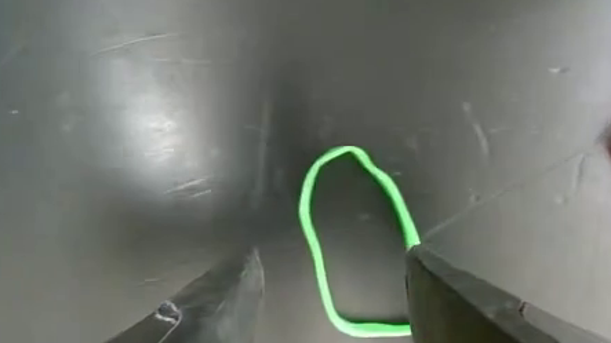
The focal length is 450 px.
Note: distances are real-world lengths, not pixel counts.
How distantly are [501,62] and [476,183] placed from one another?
3.9 cm

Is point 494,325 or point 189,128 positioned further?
point 189,128

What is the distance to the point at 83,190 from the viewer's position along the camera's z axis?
13.3cm

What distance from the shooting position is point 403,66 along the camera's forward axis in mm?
140

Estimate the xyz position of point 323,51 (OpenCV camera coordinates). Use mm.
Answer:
(5, -36, 137)

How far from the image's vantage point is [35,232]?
0.133m

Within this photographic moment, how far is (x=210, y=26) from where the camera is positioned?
134 millimetres

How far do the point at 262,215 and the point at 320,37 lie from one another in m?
0.057

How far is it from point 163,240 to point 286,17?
0.253ft

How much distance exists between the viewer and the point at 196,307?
71mm

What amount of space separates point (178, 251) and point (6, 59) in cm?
7.5

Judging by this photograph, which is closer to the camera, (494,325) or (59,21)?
(494,325)

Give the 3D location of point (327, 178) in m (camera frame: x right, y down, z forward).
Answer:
(0.007, 0.002, 0.140)

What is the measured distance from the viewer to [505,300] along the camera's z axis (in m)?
0.075

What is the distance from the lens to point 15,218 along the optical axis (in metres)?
0.132

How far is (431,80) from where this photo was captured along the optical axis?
14.1 centimetres
